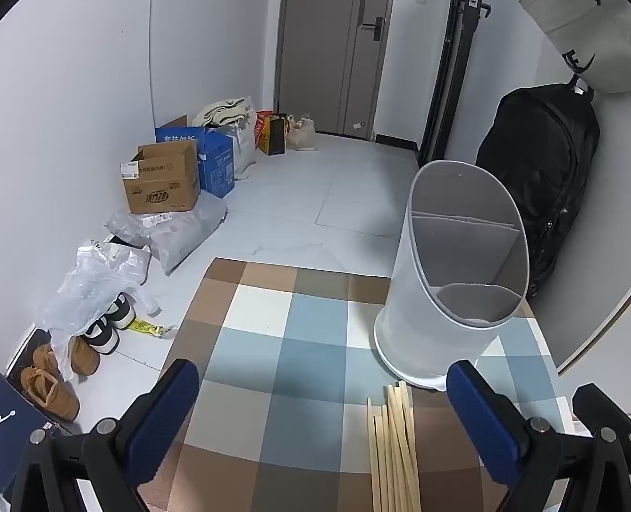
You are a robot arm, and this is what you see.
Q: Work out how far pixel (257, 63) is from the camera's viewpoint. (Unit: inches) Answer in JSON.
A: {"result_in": 73.5}
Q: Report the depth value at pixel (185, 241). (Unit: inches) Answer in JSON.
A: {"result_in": 36.1}
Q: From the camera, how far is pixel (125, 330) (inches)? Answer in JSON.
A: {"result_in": 26.8}
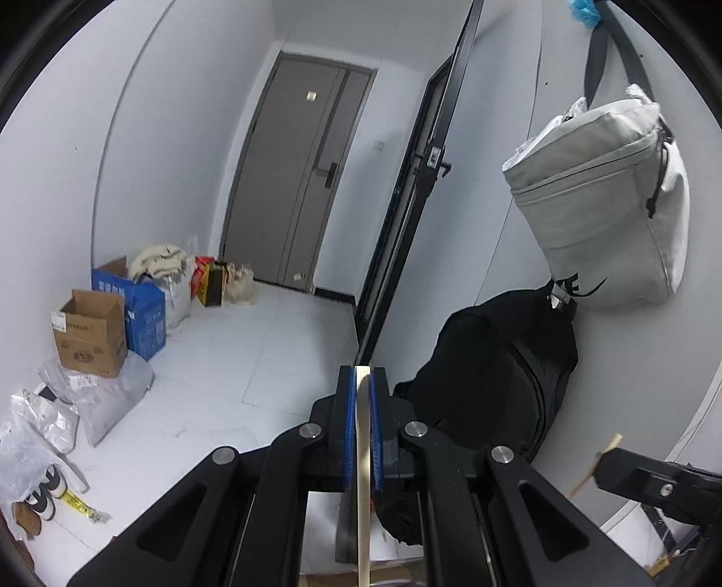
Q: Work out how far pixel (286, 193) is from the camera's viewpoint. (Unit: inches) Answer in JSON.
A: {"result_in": 79.4}
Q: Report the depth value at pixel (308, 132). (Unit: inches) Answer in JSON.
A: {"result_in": 69.9}
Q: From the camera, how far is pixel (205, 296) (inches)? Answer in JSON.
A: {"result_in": 61.3}
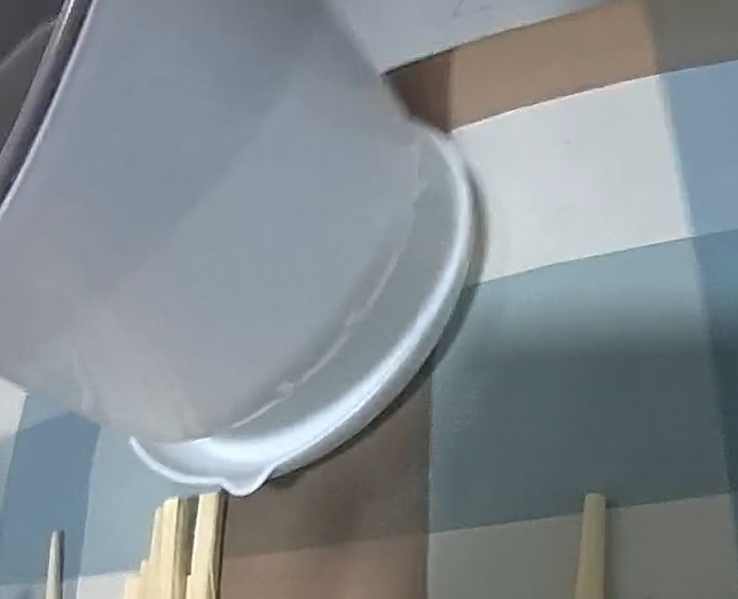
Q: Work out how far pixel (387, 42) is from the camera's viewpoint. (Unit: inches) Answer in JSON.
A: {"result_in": 42.7}
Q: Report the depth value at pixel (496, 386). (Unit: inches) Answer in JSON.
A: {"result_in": 6.1}
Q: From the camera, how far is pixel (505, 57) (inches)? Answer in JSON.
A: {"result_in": 8.7}
